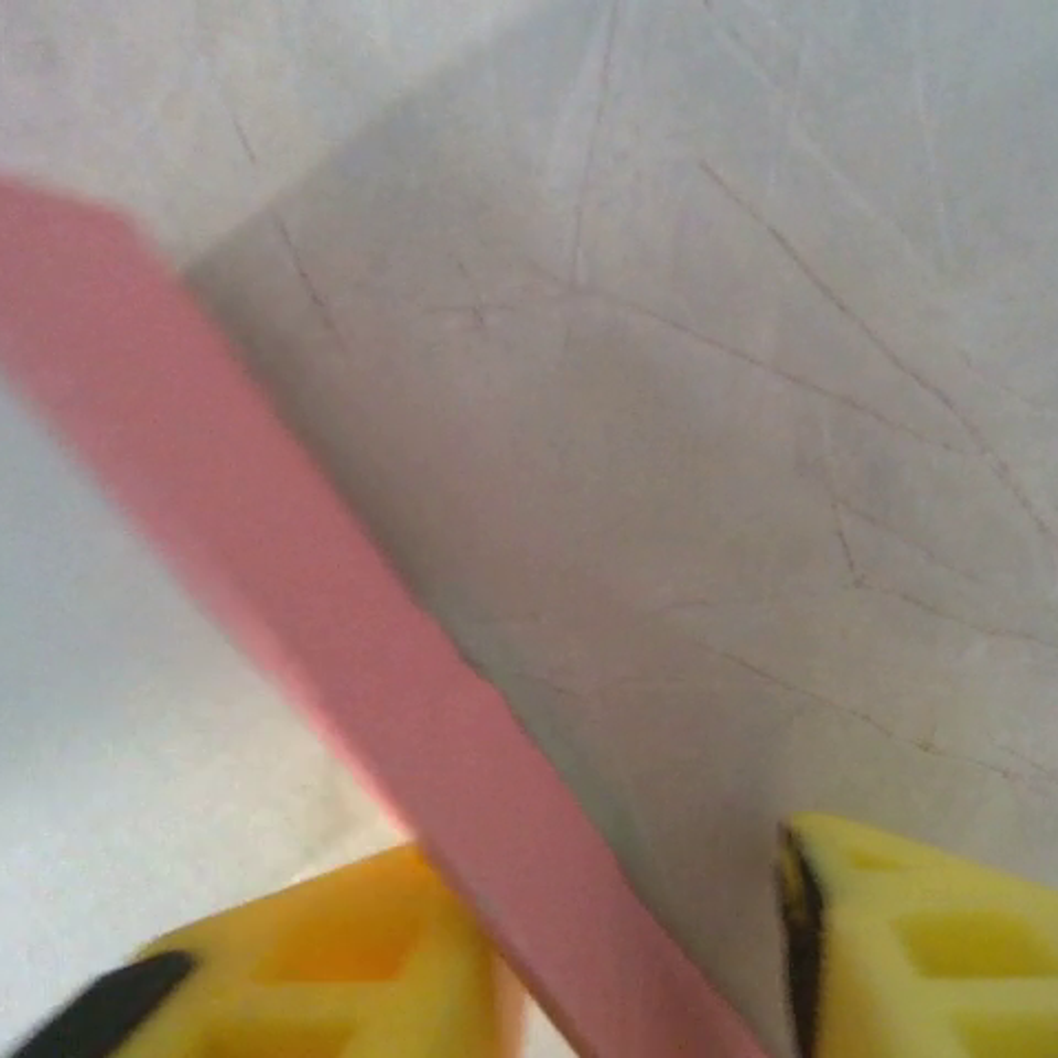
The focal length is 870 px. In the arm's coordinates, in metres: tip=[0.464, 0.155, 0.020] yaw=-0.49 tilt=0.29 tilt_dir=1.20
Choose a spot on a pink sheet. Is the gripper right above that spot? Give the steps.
Pink sheet: at (300, 552)
Where the gripper would land: (656, 844)
Gap right in the image ~ -0.031 m
Gap up in the image ~ 0.035 m
Image right, in the arm's axes = (cos(yaw), sin(yaw)) = (cos(-0.49), sin(-0.49)) = (0.882, -0.471)
Image up, in the arm's axes = (-sin(yaw), cos(yaw)) = (0.471, 0.882)
Move = gap right * image right + gap up * image up = -0.031 * (0.882, -0.471) + 0.035 * (0.471, 0.882) = (-0.011, 0.045) m
Target = tip + move = (0.464, 0.155) + (-0.011, 0.045) = (0.453, 0.200) m
Distance to move = sqrt((-0.011)**2 + 0.045**2) = 0.046 m
Lined up (within 0.02 m)? 0.046 >= 0.02, so no
